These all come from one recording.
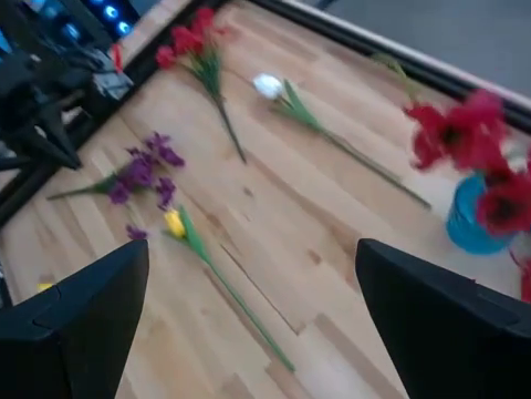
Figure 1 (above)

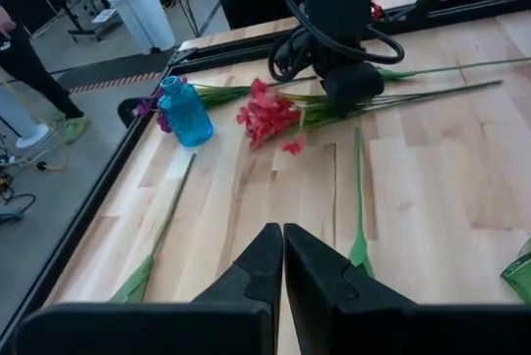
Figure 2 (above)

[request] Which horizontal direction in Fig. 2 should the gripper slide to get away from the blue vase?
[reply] Right.
